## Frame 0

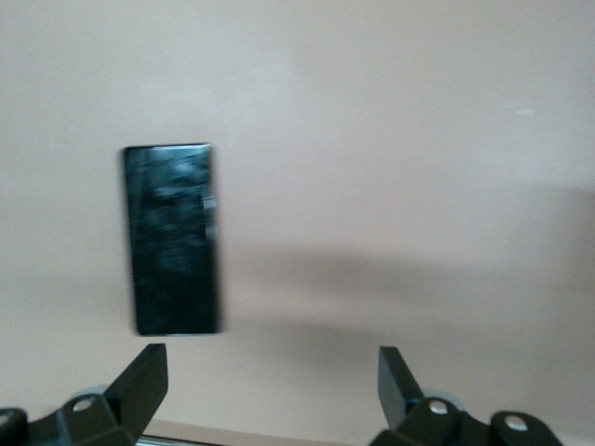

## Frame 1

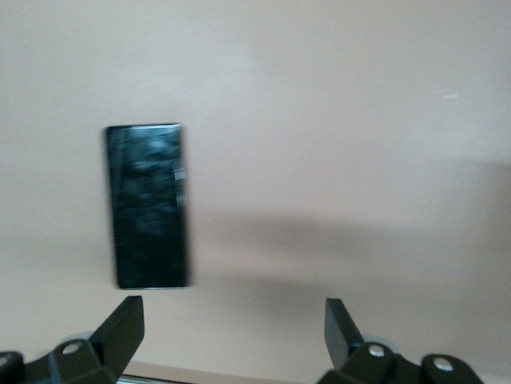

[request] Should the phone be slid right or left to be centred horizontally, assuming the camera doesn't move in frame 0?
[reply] right
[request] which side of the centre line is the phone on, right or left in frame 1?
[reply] left
